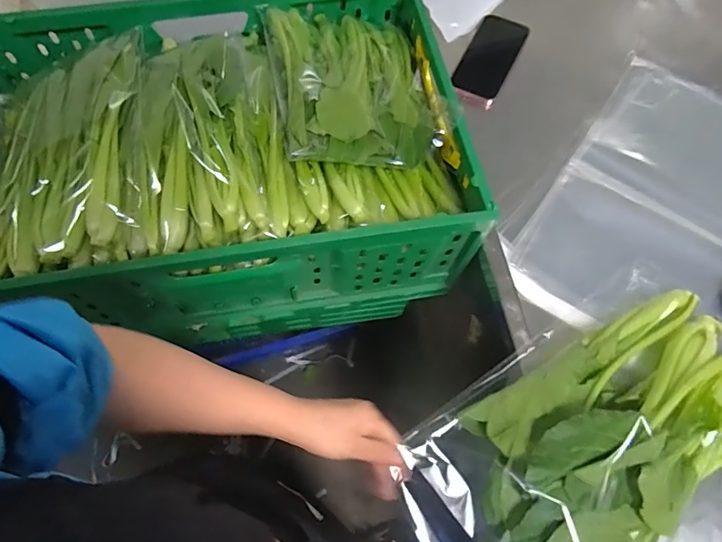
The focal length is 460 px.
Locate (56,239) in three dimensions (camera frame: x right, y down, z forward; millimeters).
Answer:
(-311, -32, 444)

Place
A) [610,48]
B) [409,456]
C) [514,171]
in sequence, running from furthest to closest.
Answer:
[610,48] > [514,171] > [409,456]

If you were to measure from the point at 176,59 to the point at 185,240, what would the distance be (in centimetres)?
24.2

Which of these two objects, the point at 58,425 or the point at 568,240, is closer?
the point at 58,425

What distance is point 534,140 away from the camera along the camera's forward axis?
66.0 centimetres

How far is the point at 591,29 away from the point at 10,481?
0.94 m

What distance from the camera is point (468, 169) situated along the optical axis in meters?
0.53

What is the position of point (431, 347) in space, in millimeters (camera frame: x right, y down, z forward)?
(129, 145, 873)

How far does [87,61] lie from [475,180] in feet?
1.60

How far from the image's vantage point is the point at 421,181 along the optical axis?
1.929 feet

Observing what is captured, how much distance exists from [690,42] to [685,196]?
285 millimetres

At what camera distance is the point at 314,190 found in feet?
1.66

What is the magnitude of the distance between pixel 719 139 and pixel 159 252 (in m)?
0.76

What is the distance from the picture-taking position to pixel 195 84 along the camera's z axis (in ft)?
1.74

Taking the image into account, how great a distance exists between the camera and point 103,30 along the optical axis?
626mm

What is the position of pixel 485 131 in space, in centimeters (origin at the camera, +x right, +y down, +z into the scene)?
(17.1, -19.4, 66.6)

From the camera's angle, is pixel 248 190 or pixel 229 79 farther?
pixel 229 79

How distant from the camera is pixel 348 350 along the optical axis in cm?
131.5

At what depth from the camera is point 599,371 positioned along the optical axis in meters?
0.51

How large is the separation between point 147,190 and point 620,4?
0.81 m

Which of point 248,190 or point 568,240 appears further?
point 568,240

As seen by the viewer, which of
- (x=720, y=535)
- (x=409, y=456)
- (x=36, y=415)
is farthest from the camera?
(x=720, y=535)

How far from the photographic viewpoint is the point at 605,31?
31.38 inches
